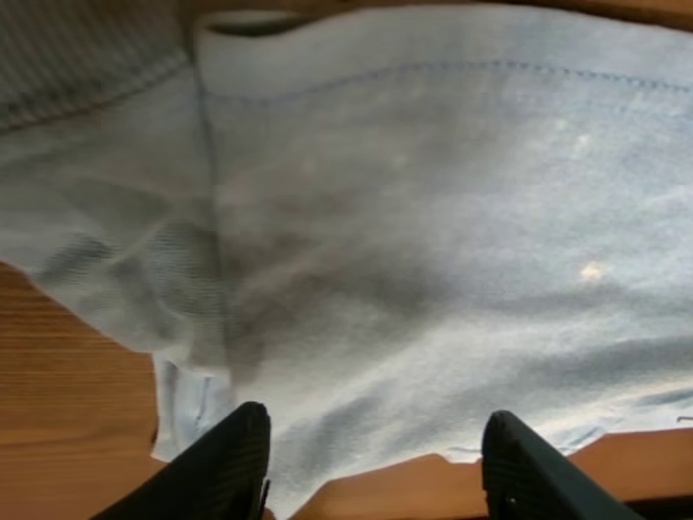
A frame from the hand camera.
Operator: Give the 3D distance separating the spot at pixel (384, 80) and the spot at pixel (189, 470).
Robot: Going straight from the spot at pixel (384, 80) to the spot at pixel (189, 470) covers 73 millimeters.
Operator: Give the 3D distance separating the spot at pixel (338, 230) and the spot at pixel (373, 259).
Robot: Going straight from the spot at pixel (338, 230) to the spot at pixel (373, 259) covers 12 millimeters.
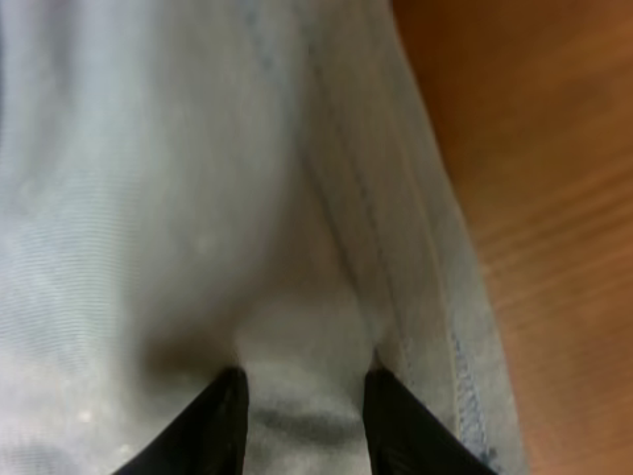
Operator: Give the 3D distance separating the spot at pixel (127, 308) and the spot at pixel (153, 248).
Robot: Going straight from the spot at pixel (127, 308) to the spot at pixel (153, 248) covers 15 millimeters.
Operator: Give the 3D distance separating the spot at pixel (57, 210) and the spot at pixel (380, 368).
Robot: Going straight from the spot at pixel (57, 210) to the spot at pixel (380, 368) covers 72 millimeters.
